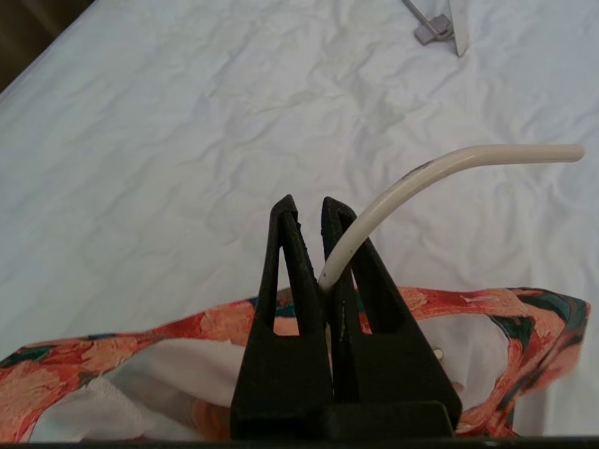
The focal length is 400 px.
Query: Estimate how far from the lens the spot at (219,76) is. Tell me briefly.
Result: Maybe 0.628 m.
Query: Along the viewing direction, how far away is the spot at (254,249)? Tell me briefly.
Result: That's 0.502 m.
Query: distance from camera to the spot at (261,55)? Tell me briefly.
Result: It's about 0.640 m away.
